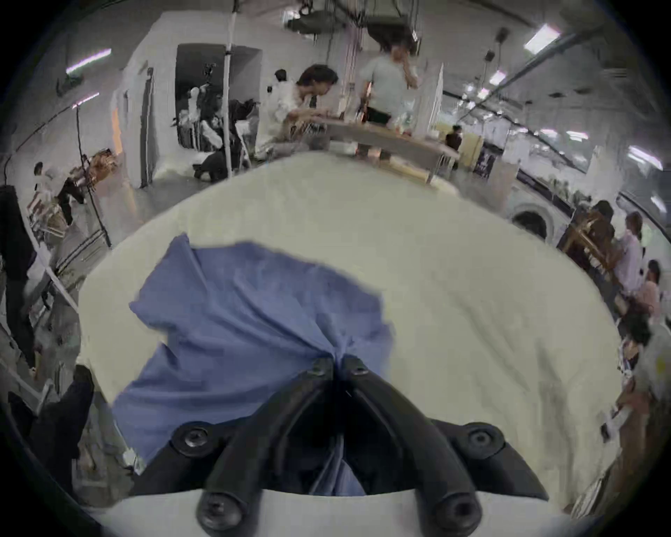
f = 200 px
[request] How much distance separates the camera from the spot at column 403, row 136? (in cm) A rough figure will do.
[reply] Around 81 centimeters.
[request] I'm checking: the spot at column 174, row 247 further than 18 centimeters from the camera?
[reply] Yes.
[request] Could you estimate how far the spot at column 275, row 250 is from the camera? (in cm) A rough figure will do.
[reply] Around 31 centimeters.
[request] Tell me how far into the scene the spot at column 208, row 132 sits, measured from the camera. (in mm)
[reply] Around 1685 millimeters.
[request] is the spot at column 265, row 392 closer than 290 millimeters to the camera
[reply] Yes.
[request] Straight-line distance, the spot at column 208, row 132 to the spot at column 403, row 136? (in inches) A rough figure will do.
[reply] Around 89 inches.
